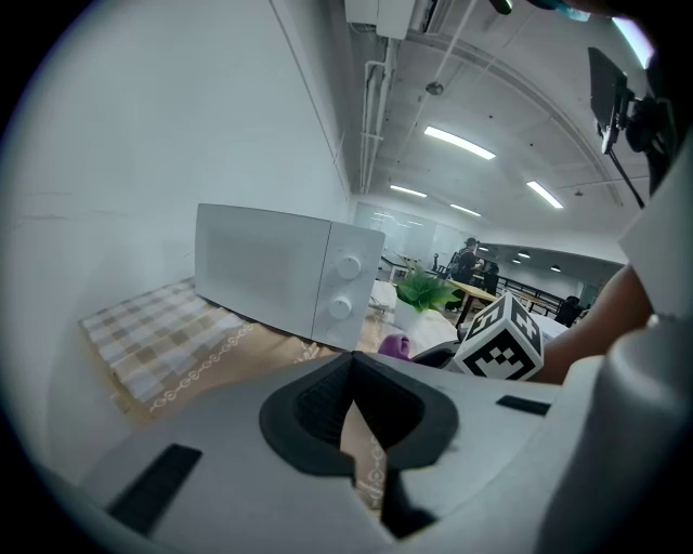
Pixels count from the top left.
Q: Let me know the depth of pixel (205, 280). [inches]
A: 13.5 in
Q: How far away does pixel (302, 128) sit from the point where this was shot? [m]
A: 1.081 m
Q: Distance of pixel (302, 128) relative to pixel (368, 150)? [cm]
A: 216.2 cm
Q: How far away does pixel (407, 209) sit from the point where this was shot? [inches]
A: 199.0 in
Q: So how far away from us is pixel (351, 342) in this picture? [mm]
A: 315 mm
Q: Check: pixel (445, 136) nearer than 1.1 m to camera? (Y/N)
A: N
